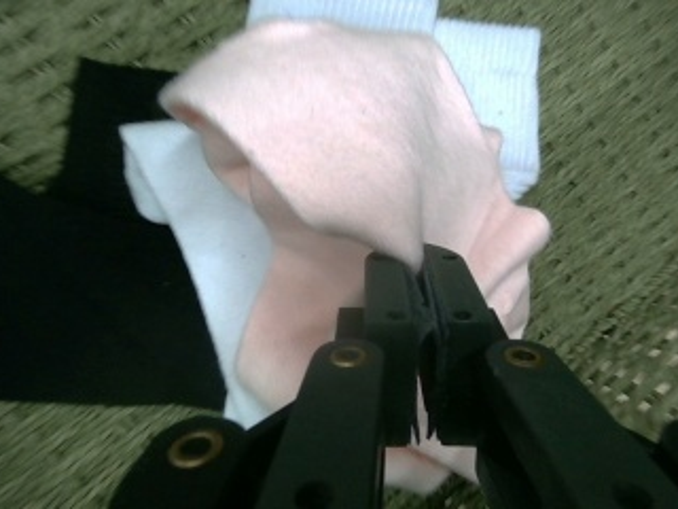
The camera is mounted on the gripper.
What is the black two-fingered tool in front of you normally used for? Gripping and picking up objects
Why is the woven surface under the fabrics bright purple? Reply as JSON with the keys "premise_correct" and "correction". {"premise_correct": false, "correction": "The woven surface is a greenish, olive-like colour, not purple."}
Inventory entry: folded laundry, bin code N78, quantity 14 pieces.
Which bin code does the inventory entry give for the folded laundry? N78
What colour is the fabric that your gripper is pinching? Pale pink
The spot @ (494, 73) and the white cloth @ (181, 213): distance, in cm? 13.5 centimeters
